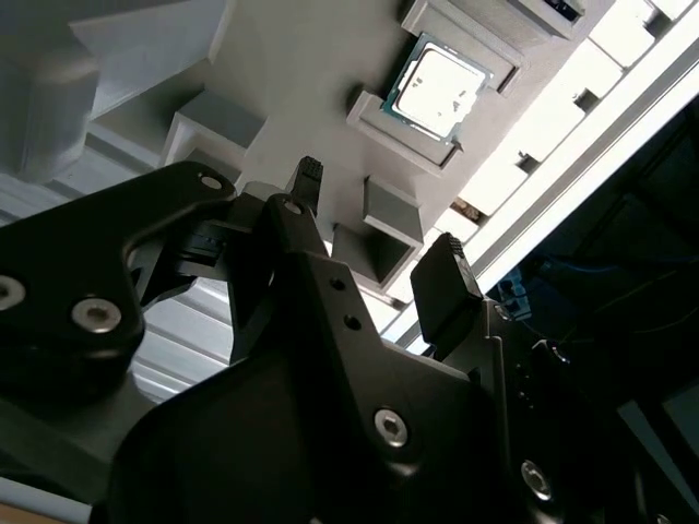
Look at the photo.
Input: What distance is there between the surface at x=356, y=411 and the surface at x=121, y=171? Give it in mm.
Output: 233 mm
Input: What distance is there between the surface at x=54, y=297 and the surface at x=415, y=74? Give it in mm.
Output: 171 mm
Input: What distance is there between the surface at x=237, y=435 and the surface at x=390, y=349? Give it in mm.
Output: 36 mm
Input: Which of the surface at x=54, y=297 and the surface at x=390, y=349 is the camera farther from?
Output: the surface at x=390, y=349
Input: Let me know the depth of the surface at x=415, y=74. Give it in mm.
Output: 190 mm
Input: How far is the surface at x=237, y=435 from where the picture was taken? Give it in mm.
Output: 63 mm
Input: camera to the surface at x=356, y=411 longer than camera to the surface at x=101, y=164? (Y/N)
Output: N
